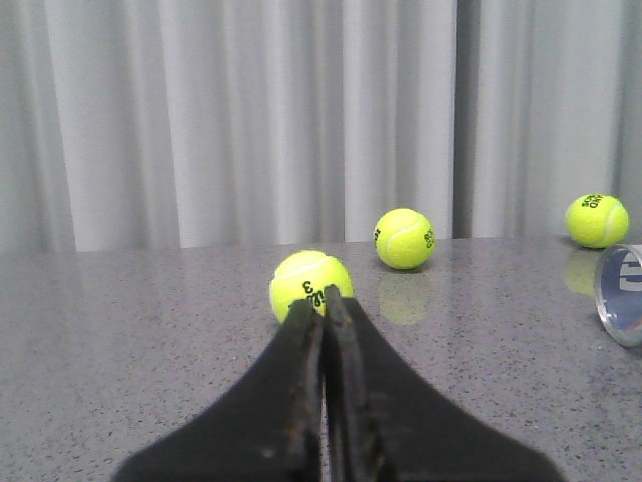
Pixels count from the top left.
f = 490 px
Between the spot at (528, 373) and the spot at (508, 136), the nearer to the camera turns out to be the spot at (528, 373).
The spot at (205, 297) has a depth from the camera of 499 millimeters.
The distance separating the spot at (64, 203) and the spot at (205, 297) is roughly 331 millimeters.
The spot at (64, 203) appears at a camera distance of 699 millimeters.
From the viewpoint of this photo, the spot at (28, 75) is 672 millimeters away.
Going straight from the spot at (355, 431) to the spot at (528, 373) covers 304 millimeters.
